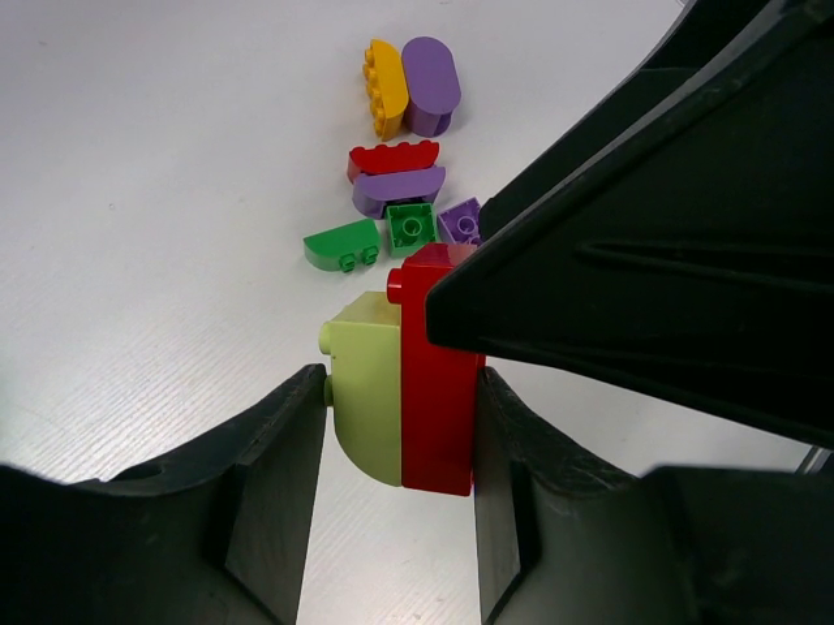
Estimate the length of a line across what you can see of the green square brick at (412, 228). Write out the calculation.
True size: about 3.2 cm
Edge pixels: (389, 231), (435, 226)
Size in pixels = sqrt((435 - 389)^2 + (231 - 226)^2) = 46 px
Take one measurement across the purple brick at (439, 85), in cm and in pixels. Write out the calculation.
True size: about 3.7 cm
Edge pixels: (408, 87), (459, 84)
Size in pixels = sqrt((459 - 408)^2 + (87 - 84)^2) = 51 px
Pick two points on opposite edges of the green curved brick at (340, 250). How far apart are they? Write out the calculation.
True size: about 4.9 cm
Edge pixels: (308, 260), (379, 238)
Size in pixels = sqrt((379 - 308)^2 + (260 - 238)^2) = 74 px
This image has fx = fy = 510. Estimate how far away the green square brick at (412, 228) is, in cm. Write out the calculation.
Distance = focal length * true size / size in pixels = 510 * 3.2 / 46 = 35.5 cm
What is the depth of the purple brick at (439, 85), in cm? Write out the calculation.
Distance = focal length * true size / size in pixels = 510 * 3.7 / 51 = 37.0 cm
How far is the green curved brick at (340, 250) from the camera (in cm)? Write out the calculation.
Distance = focal length * true size / size in pixels = 510 * 4.9 / 74 = 33.8 cm
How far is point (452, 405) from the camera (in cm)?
12.9
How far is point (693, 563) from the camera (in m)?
0.034
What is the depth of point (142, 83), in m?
0.358
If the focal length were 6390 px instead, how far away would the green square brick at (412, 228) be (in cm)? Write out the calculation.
Distance = focal length * true size / size in pixels = 6390 * 3.2 / 46 = 444.5 cm
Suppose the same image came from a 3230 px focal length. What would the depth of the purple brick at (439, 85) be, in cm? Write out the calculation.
Distance = focal length * true size / size in pixels = 3230 * 3.7 / 51 = 234.3 cm
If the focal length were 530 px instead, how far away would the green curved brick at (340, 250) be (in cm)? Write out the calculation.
Distance = focal length * true size / size in pixels = 530 * 4.9 / 74 = 35.1 cm
